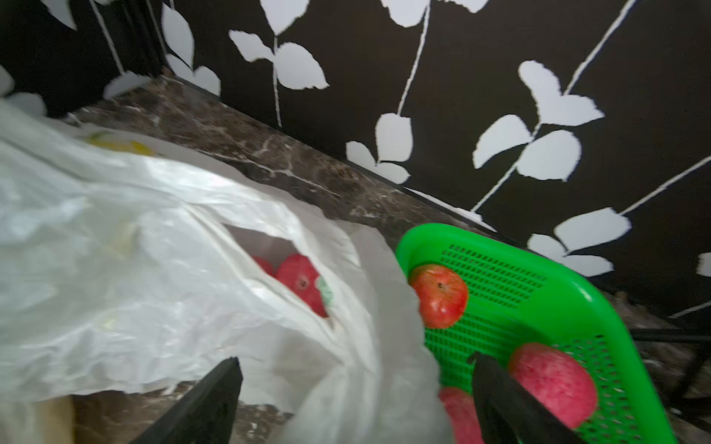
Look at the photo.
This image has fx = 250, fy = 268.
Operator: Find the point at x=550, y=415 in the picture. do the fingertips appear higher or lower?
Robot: higher
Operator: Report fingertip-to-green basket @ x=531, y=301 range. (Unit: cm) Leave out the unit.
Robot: 33.9
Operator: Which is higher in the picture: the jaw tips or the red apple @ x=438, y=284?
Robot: the red apple @ x=438, y=284
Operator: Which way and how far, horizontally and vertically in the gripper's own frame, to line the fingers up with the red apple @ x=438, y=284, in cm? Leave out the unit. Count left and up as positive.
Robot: -9.7, -10.2
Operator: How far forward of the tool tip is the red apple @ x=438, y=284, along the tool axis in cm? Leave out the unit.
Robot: 17.8
